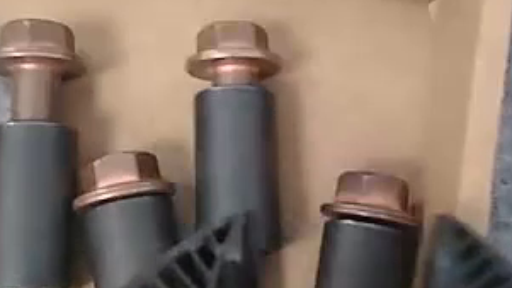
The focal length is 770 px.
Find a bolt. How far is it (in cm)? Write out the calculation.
Position in the image: (235, 55)
Edges: (194, 52), (274, 52)
Size in the image = 274 - 194 = 80 px
Physical size ≈ 2.0 cm
Depth = focal length · physical size / size in the image = 770 · 2.0 / 80 = 19.2 cm
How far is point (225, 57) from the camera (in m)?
0.19
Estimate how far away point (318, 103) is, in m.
0.21
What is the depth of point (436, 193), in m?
0.18
